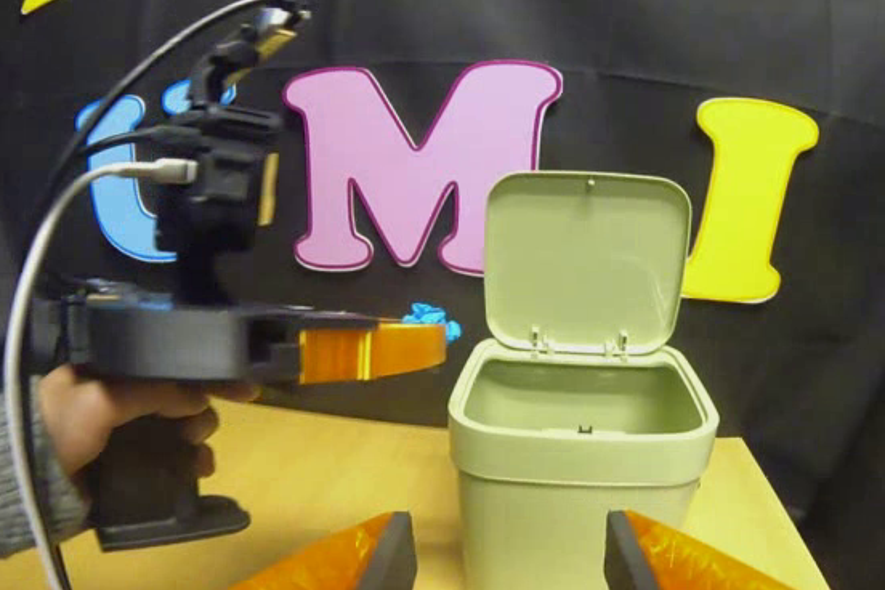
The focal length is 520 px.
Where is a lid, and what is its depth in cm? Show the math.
Pixel: (584, 239)
Edge pixels: (487, 257), (682, 267)
Size in pixels = sqrt((682 - 487)^2 + (267 - 257)^2) = 195 px
True size: about 18.4 cm
Depth = focal length * true size / size in pixels = 520 * 18.4 / 195 = 49.1 cm
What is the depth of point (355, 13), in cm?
51.0
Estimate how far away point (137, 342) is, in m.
0.117
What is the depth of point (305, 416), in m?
0.839
